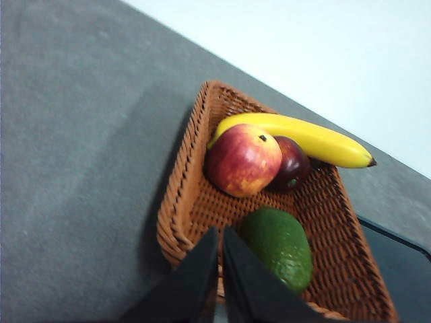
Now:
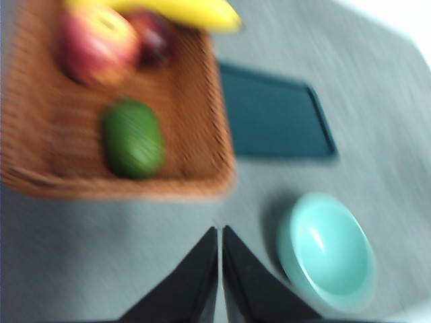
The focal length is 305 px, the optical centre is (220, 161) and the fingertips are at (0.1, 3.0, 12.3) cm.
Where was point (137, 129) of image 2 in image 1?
[288, 234]
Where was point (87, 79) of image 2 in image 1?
[231, 182]
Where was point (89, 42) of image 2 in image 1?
[247, 147]
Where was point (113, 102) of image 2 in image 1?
[243, 213]
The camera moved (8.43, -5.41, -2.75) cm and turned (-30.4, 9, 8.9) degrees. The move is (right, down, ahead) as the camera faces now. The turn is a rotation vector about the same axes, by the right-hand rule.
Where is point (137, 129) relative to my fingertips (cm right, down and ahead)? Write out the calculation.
Same point in image 1: (288, 234)
Lens distortion: small
Corrected for the turn = (288, 234) rotated by (30.4, -9, -8.9) degrees = (237, 61)
Shift in x = 237 - 137 = 100 px
Pixels from centre = 237 - 220 = 17 px
Depth = (focal length · move right - pixels from centre · move ahead) / shift = (305 · 8.43 - 17 · (-2.75)) / 100 = (2571.15 - (-46.75)) / 100 = 2617.9 / 100 = 26.2 cm
Right of the camera = (x - centre x) · depth / focal length = (137 - 220) · 26.2 / 305 = -7.1 cm
Down from the camera = (y - centre y) · depth / focal length = (129 - 161) · 26.2 / 305 = -2.7 cm
Offset = (right, down, depth) - fingertips = (-7.1, -2.7, 26.2) - (0.1, 3.0, 12.3) = (-7.2, -5.7, 13.9) cm
Between the fingers? no
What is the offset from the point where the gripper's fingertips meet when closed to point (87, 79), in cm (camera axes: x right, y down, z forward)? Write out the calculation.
Same point in image 1: (231, 182)
Lens distortion: small
Corrected for the turn = (231, 182) rotated by (30.4, -9, -8.9) degrees = (170, 11)
Shift in x = 170 - 87 = 83 px
Pixels from centre = 170 - 220 = -50 px
Depth = (focal length · move right - pixels from centre · move ahead) / shift = (305 · 8.43 - (-50) · (-2.75)) / 83 = (2571.15 - 137.5) / 83 = 2433.65 / 83 = 29.3 cm
Right of the camera ≈ -12.6 cm
Down from the camera ≈ -7.9 cm
Offset = (right, down, depth) - fingertips = (-12.6, -7.9, 29.3) - (0.1, 3.0, 12.3) = (-12.7, -10.9, 17.0) cm
Between the fingers? no
